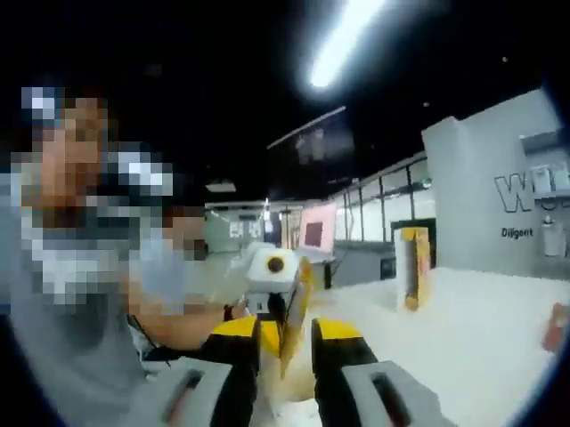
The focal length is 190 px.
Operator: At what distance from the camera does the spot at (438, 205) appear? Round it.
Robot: 222 centimetres
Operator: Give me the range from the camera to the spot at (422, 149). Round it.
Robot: 263 centimetres
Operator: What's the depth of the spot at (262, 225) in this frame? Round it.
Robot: 504 centimetres
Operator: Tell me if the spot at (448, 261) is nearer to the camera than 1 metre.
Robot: no
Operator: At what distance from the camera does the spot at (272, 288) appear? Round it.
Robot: 26 centimetres
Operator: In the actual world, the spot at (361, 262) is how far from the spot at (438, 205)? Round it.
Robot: 161 centimetres
